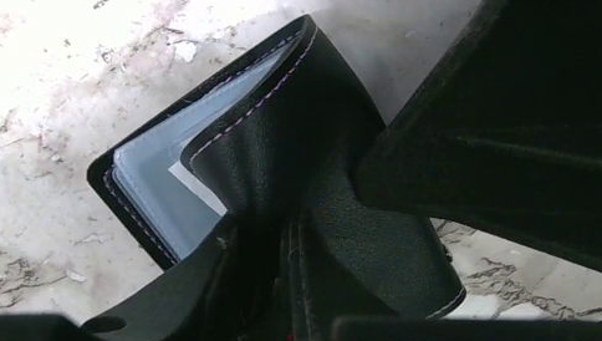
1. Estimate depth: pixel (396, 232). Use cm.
15.6 cm.
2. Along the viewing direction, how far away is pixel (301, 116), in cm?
14.2 cm.
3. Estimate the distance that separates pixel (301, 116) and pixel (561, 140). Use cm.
6.3 cm.
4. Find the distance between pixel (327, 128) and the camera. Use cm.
14.5 cm.
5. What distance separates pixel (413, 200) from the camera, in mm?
137 mm.
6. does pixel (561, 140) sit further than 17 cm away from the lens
No.
